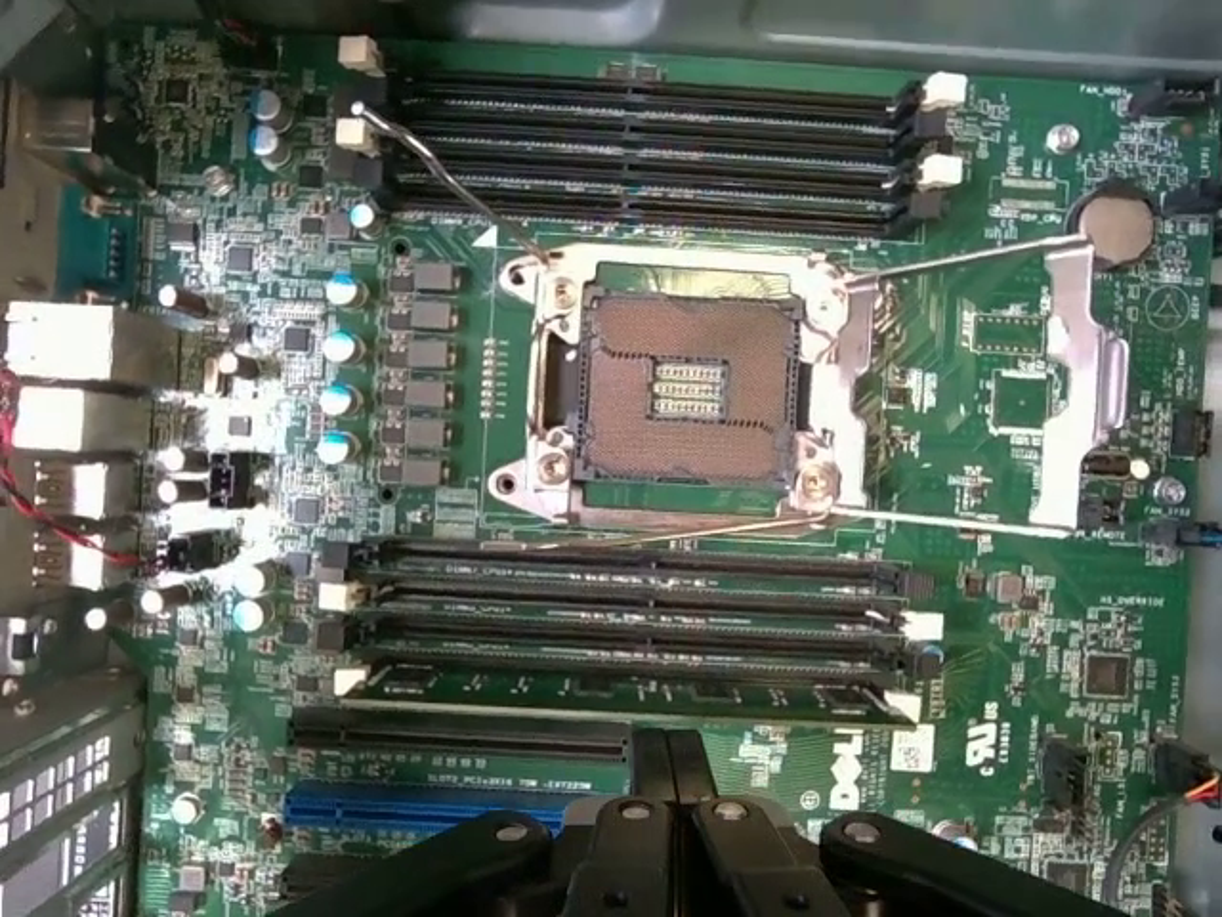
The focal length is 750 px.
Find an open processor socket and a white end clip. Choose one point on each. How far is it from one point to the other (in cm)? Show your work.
Open processor socket: pixel (684, 386), depth ≈ 20.5 cm
White end clip: pixel (904, 703), depth ≈ 18.7 cm
Difference in the image plane ≈ 9.7 cm
Depth difference = 20.5 - 18.7 = 1.8 cm
Total distance = √(difference in the image plane² + depth difference²) = √(9.7² + 1.8²) = 9.9 cm
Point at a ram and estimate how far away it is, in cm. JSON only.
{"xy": [631, 692], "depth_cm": 19.1}
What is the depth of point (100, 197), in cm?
19.8
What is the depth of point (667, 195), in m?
0.204
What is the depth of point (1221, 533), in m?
0.189
